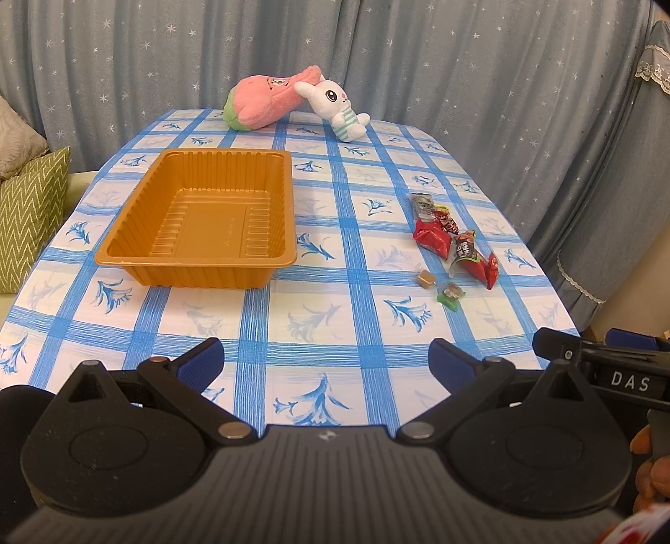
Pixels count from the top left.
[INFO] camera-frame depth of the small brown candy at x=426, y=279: 390 millimetres
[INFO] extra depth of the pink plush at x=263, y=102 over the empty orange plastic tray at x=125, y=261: 353 millimetres
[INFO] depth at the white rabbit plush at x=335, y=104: 634 millimetres
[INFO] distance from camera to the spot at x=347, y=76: 832 millimetres
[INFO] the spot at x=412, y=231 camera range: 481 millimetres
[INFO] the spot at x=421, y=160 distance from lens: 699 millimetres
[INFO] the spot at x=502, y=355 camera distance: 323 millimetres
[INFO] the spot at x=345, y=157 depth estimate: 642 millimetres
